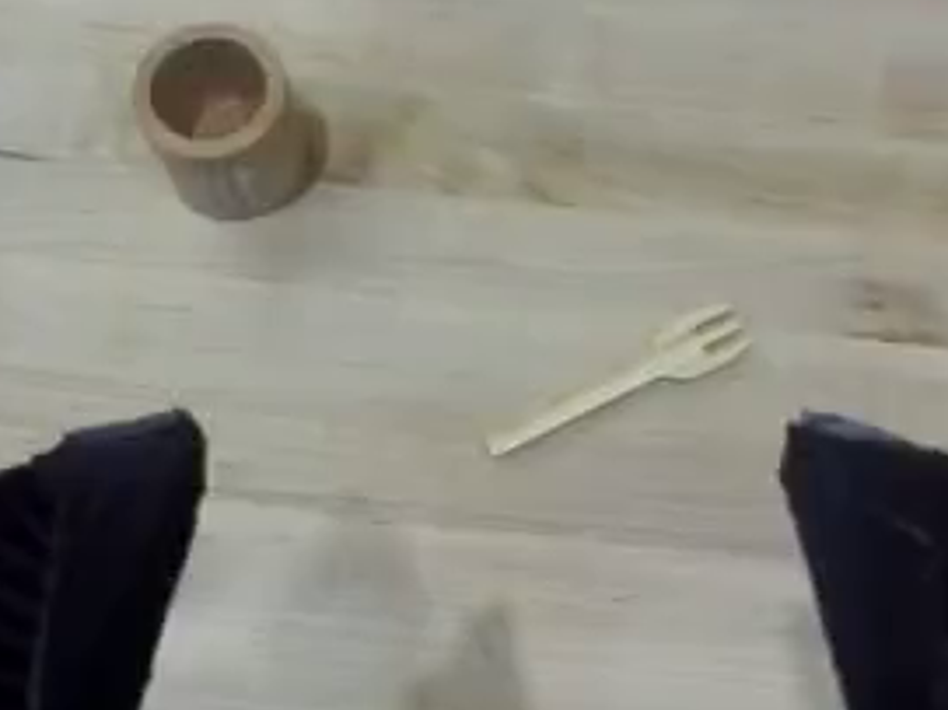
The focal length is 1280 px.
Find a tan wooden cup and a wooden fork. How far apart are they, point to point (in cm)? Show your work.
Tan wooden cup: pixel (215, 113), depth ≈ 51.1 cm
Wooden fork: pixel (620, 386), depth ≈ 49.5 cm
Difference in the image plane ≈ 19.4 cm
Depth difference = 51.1 - 49.5 = 1.6 cm
Total distance = √(difference in the image plane² + depth difference²) = √(19.4² + 1.6²) = 19.5 cm
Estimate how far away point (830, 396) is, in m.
0.50
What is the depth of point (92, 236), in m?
0.52
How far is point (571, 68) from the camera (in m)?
0.55
